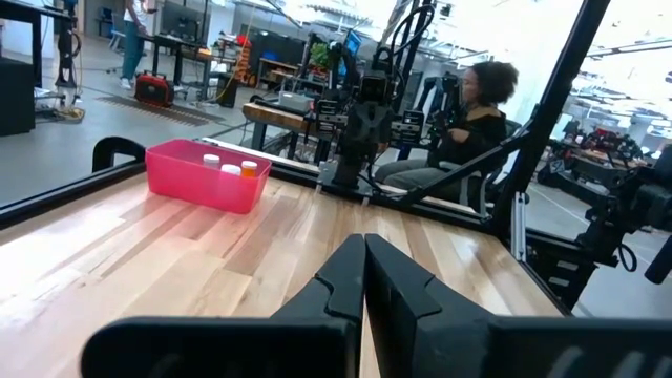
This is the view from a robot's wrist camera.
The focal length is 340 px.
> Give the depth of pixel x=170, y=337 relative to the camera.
Close to 3.4 cm.
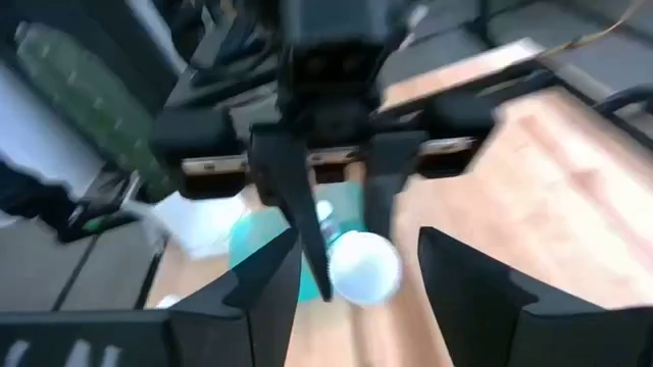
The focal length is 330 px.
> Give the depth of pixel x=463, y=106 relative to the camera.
Close to 18.8 cm.
